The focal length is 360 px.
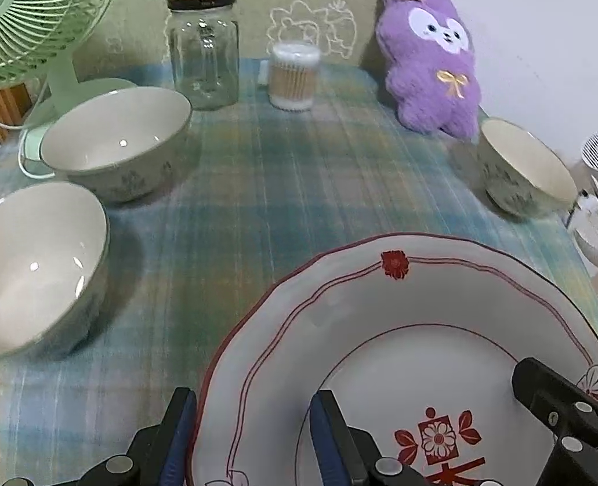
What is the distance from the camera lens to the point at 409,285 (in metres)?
0.142

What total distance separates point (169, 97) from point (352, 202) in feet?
0.605

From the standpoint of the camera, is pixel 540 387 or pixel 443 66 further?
pixel 443 66

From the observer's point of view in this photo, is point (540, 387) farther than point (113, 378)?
No

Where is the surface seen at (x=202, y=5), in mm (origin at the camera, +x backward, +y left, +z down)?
(-291, 85, -244)

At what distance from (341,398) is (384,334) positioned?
0.031 m

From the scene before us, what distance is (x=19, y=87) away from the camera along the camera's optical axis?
39.0 cm

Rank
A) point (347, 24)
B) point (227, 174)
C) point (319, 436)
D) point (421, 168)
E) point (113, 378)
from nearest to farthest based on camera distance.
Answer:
point (319, 436) < point (113, 378) < point (227, 174) < point (421, 168) < point (347, 24)

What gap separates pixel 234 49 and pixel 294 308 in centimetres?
32.9

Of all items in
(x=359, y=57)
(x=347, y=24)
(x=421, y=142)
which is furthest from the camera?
(x=359, y=57)

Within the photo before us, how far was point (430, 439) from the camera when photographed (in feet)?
0.383

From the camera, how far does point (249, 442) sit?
9.7 centimetres

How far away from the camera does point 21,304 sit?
183 millimetres

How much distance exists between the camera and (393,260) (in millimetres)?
142

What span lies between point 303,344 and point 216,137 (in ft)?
0.947

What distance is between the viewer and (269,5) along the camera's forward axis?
41.3 cm

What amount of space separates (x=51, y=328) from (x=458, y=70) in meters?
0.474

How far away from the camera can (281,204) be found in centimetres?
30.0

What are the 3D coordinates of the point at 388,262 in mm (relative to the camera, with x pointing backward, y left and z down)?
(-141, -36, 7)

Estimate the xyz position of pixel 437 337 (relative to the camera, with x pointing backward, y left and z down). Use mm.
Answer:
(-141, -60, 38)

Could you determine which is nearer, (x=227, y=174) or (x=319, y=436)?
(x=319, y=436)

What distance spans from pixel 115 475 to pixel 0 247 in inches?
8.00

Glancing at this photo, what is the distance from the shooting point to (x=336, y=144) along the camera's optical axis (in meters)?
0.370
